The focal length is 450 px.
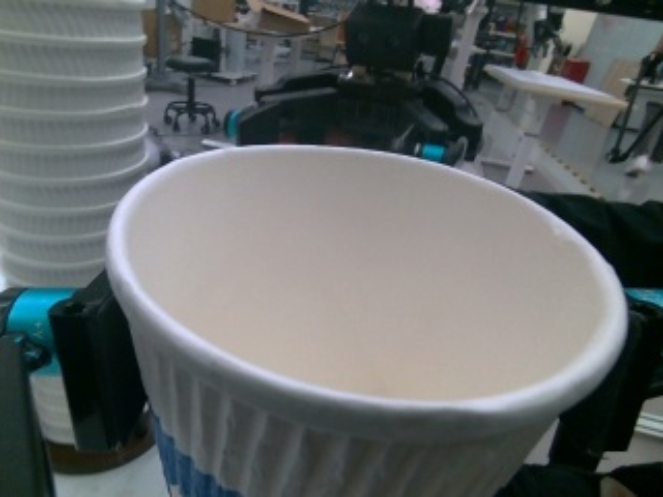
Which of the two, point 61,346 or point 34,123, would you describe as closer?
point 61,346

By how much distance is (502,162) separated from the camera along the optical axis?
10.354 feet

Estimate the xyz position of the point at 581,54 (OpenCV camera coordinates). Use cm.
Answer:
(185.8, -145.1, 350.6)

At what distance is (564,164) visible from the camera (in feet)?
11.188

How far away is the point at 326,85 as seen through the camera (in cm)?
26.8

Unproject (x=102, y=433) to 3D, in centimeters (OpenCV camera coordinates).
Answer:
(-3.9, 3.2, 7.4)

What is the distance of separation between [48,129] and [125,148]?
3.4 cm

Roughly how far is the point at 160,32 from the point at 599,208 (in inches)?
177.52

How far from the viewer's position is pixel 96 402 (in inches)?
2.80

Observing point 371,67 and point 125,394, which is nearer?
point 125,394

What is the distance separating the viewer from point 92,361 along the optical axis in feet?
0.224

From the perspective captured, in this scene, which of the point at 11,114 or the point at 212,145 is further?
the point at 212,145

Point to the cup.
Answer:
(363, 311)

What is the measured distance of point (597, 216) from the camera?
382 millimetres

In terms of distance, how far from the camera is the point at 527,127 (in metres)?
2.689

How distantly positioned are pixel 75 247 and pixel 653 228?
16.83 inches

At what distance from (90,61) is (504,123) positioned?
3.187 metres

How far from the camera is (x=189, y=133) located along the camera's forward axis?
287.7 cm
